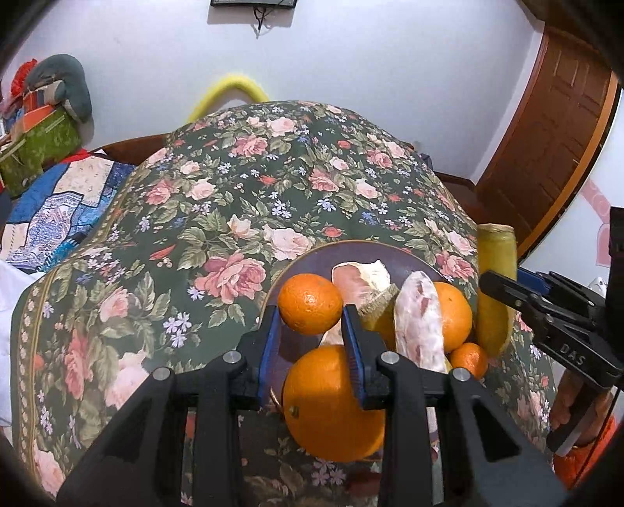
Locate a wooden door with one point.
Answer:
(546, 148)

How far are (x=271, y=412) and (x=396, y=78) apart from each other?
1.586 meters

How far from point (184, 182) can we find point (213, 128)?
0.547ft

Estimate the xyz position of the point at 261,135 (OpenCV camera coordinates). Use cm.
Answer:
(-9.2, -21.1, 39.1)

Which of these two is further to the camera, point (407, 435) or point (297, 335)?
point (297, 335)

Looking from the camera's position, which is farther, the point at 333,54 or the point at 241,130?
the point at 333,54

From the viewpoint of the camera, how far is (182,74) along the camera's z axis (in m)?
0.824

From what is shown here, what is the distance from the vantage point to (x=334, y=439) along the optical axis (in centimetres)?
8.0

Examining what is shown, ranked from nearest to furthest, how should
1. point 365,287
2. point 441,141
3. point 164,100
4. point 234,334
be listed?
point 234,334 < point 365,287 < point 164,100 < point 441,141

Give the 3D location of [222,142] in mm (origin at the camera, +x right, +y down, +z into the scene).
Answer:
(-160, -193, 371)

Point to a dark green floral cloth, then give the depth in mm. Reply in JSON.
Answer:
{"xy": [233, 187], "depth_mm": 293}

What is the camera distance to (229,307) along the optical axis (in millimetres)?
175

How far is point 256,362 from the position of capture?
0.076m

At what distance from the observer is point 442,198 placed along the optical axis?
0.419 meters

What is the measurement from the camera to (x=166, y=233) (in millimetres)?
249

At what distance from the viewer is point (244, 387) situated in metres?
0.065

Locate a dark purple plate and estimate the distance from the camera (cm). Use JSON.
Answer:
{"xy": [362, 251], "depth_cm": 22.7}

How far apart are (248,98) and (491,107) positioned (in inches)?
72.57

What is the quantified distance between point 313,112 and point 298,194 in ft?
0.837

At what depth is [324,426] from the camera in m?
0.084
